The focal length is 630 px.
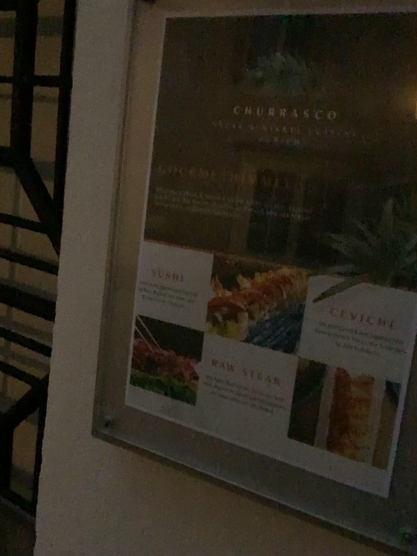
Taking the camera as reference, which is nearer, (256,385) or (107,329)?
(256,385)

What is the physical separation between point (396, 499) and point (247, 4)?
1.57ft

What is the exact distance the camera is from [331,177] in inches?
22.4

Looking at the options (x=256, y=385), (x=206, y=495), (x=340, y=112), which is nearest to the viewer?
(x=340, y=112)

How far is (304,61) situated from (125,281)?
11.7 inches

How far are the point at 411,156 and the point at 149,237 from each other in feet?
0.92

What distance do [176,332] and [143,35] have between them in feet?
1.04

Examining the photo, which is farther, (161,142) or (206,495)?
(206,495)

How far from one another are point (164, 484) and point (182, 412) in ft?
0.42

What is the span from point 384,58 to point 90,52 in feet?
1.20

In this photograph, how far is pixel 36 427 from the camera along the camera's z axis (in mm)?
1621

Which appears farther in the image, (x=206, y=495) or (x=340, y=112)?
(x=206, y=495)

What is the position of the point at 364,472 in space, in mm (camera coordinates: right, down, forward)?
(143, 178, 582)

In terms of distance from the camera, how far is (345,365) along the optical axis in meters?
0.58

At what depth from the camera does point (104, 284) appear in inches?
29.4

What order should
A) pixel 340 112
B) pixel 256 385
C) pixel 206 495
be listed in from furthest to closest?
pixel 206 495 → pixel 256 385 → pixel 340 112

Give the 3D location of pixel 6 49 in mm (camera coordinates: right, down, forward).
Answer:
(-503, -569, 1567)

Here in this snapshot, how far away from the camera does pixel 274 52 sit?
585 millimetres

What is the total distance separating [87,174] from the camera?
0.76 metres

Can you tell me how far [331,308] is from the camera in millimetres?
582

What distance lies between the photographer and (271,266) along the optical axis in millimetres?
606

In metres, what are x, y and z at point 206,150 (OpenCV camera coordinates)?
(0.00, -0.13, 0.63)

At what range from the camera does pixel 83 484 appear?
0.81 m
